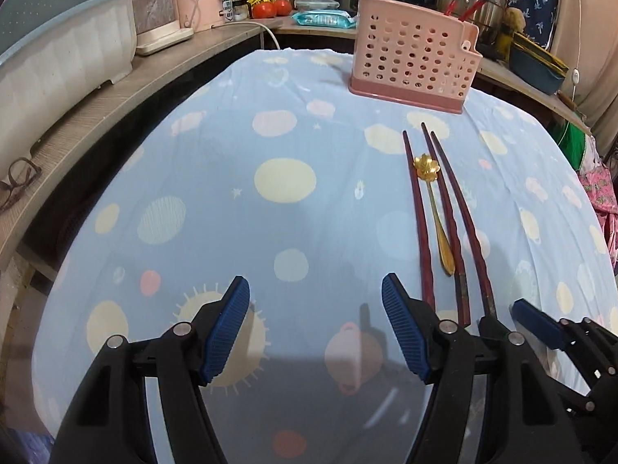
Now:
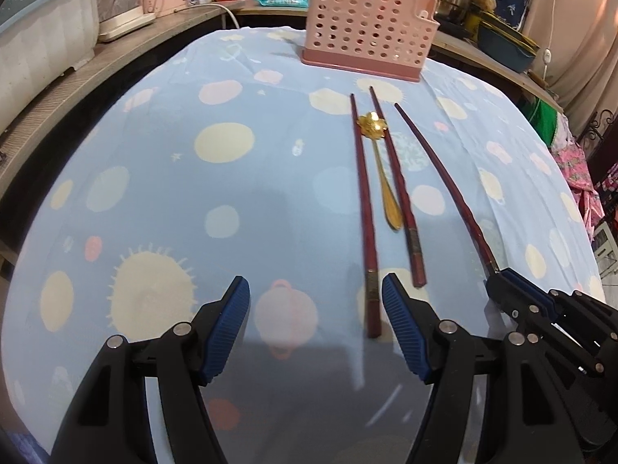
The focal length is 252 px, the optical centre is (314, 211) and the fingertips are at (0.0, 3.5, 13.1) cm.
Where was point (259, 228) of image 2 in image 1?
[328, 273]
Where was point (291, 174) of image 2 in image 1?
[355, 218]
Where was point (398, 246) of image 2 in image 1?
[451, 290]
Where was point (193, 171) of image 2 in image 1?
[255, 210]
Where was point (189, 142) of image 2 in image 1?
[248, 177]
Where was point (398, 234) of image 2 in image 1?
[450, 279]
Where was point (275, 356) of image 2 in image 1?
[343, 392]
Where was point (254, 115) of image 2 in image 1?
[311, 151]
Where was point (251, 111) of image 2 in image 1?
[307, 146]
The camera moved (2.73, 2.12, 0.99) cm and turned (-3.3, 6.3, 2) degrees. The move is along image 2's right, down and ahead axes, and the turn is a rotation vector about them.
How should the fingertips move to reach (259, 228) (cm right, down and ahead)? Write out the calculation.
Match in image 1: (328, 273)
Lens distortion: small
With the camera's turn undone = (328, 273) rotated by (3.3, -6.3, -2) degrees = (302, 258)
Shift in x = 302 − 259 = 43 px
Pixels from centre = 302 − 314 = -12 px
Depth = (focal length × move right − pixels from centre × move ahead) ÷ shift = (252 × 2.73 − (-12) × 0.99) ÷ 43 = (687.96 − (-11.88)) ÷ 43 = 699.84 ÷ 43 = 16.3 cm
Right of the camera = (x − centre x) × depth ÷ focal length = (259 − 314) × 16.3 ÷ 252 = -3.6 cm
Down from the camera = (y − centre y) × depth ÷ focal length = (228 − 211) × 16.3 ÷ 252 = 1.1 cm
From the fingertips = (right, down, depth) − fingertips = (-3.6, 1.1, 16.3) − (0.0, 3.5, 13.1) = (-3.6, -2.4, 3.2) cm
If I closed now, would that point be between the fingertips? no
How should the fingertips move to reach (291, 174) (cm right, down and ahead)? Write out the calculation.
Match in image 1: (355, 218)
Lens distortion: small
With the camera's turn undone = (355, 218) rotated by (3.3, -6.3, -2) degrees = (327, 203)
Shift in x = 327 − 291 = 36 px
Pixels from centre = 327 − 314 = 13 px
Depth = (focal length × move right − pixels from centre × move ahead) ÷ shift = (252 × 2.73 − 13 × 0.99) ÷ 36 = (687.96 − 12.87) ÷ 36 = 675.09 ÷ 36 = 18.8 cm
Right of the camera = (x − centre x) × depth ÷ focal length = (291 − 314) × 18.8 ÷ 252 = -1.7 cm
Down from the camera = (y − centre y) × depth ÷ focal length = (174 − 211) × 18.8 ÷ 252 = -2.8 cm
From the fingertips = (right, down, depth) − fingertips = (-1.7, -2.8, 18.8) − (0.0, 3.5, 13.1) = (-1.7, -6.3, 5.7) cm
If I closed now, would that point be between the fingertips? no
